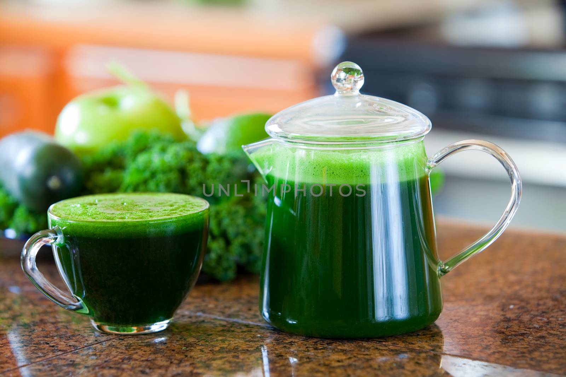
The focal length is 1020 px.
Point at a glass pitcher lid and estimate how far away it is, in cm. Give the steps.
Position in the image: (348, 116)
Opposite edges: (267, 120), (425, 116)
Span in pixels = sqrt((425 - 267)^2 + (120 - 116)^2) = 158 px
True span: about 9.0 cm
Distance = focal length * true span / span in pixels = 1020 * 9.0 / 158 = 58.1 cm
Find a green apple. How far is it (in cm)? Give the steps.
Position in the image: (114, 116)
Opposite edges: (56, 127), (170, 106)
Span in pixels = sqrt((170 - 56)^2 + (127 - 106)^2) = 116 px
True span: about 9.6 cm
Distance = focal length * true span / span in pixels = 1020 * 9.6 / 116 = 84.4 cm
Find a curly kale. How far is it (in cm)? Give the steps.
Position in the image: (188, 178)
Opposite edges: (108, 145), (263, 240)
Span in pixels = sqrt((263 - 108)^2 + (240 - 145)^2) = 182 px
True span: about 12.8 cm
Distance = focal length * true span / span in pixels = 1020 * 12.8 / 182 = 71.7 cm
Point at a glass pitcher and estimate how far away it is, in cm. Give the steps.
Position in the image: (356, 215)
Opposite edges: (353, 64), (356, 337)
Span in pixels = sqrt((356 - 353)^2 + (337 - 64)^2) = 273 px
True span: about 15.6 cm
Distance = focal length * true span / span in pixels = 1020 * 15.6 / 273 = 58.3 cm
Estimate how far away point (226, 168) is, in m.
0.72
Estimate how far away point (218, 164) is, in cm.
71.9
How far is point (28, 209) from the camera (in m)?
0.75
